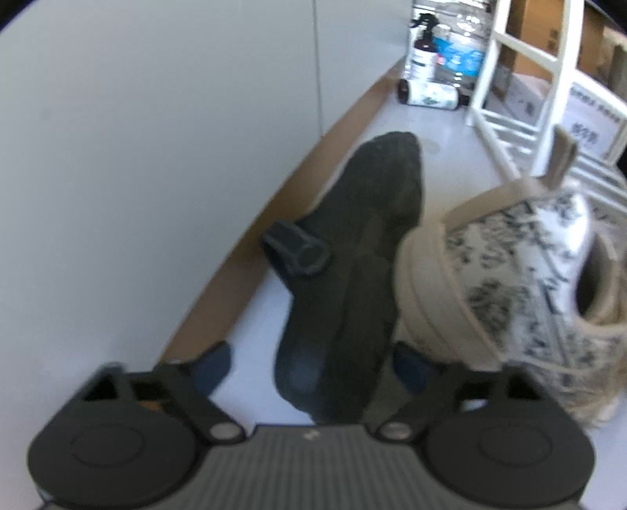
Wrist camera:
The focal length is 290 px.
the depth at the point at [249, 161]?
Around 8.0 in.
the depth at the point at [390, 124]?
Around 18.2 in.
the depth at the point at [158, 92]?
Around 4.3 in.
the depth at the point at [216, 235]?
Around 7.9 in.
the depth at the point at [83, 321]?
Around 4.5 in.
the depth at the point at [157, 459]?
Around 1.7 in.
